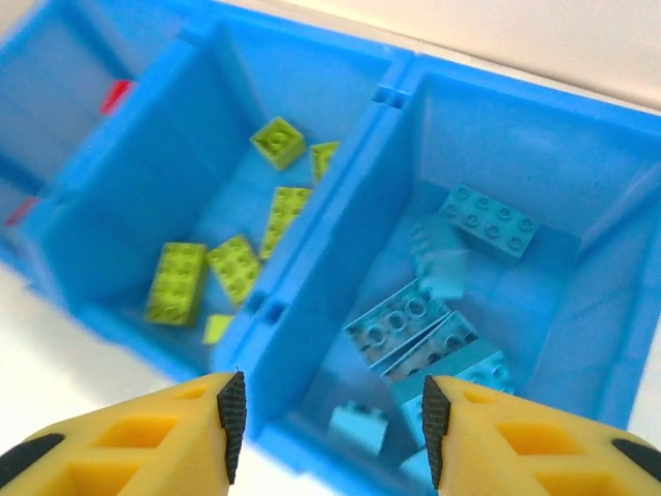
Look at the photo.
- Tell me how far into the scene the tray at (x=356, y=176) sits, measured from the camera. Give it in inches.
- Around 8 inches
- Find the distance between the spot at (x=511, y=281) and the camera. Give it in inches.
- Around 11 inches
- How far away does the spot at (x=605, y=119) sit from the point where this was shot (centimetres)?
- Around 20 centimetres
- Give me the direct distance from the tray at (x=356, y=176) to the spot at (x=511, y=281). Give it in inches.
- Around 6 inches
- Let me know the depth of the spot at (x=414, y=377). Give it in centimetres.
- Around 24 centimetres
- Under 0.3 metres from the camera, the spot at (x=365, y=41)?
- Yep
